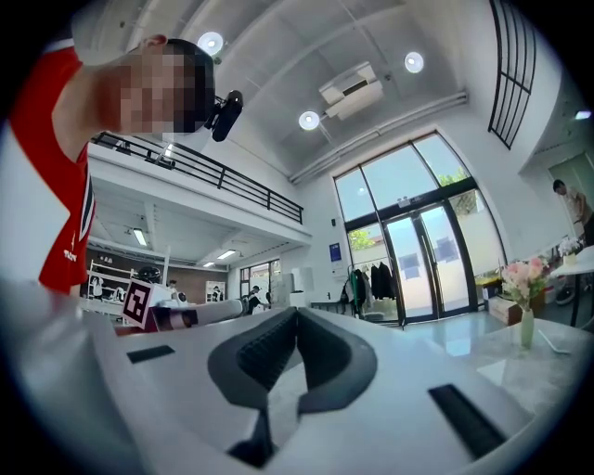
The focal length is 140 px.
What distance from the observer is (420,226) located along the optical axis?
2522 mm

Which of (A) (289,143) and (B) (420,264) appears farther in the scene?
(A) (289,143)

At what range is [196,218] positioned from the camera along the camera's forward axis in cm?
260.0

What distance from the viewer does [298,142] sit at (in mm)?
4402

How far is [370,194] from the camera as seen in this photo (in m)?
3.422

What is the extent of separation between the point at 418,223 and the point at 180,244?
21.740ft

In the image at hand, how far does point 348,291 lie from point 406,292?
1274 mm

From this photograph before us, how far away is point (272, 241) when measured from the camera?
4.266 m

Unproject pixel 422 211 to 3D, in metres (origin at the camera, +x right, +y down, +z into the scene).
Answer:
(2.801, -0.564, 2.537)

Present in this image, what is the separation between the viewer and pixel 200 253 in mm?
4670

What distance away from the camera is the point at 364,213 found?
3.444m

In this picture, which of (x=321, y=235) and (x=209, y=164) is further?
(x=321, y=235)

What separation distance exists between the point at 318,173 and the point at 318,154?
2.687 ft

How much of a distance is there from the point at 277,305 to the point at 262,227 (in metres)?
2.306

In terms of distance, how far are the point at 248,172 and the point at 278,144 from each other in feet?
6.218

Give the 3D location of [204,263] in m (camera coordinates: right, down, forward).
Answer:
(-3.924, 1.130, 5.141)

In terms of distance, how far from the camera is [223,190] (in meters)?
2.565

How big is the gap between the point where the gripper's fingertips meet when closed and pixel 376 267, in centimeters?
308.1

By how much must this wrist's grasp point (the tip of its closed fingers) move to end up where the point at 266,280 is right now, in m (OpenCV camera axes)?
(-1.199, 1.598, 4.960)

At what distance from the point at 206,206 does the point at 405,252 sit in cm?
411.7

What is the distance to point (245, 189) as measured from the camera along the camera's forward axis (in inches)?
130.99

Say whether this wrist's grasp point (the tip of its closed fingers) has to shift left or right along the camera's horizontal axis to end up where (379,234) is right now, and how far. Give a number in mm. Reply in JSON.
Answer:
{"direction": "right", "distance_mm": 1928}

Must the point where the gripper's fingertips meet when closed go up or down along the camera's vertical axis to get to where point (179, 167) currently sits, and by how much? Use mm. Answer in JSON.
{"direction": "up", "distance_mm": 1520}

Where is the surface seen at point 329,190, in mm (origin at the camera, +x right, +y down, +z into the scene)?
(898, -1381, 4014)

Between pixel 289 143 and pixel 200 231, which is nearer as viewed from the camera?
pixel 200 231
